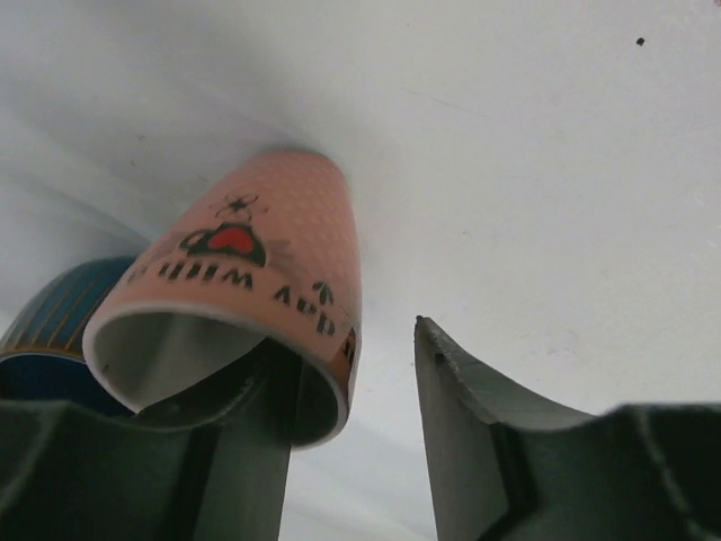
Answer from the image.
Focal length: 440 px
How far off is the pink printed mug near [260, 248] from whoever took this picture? 10.1 centimeters, roughly.
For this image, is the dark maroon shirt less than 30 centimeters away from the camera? I can't spot any dark maroon shirt.
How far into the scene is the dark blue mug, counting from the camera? Somewhere near 16.5 centimeters.
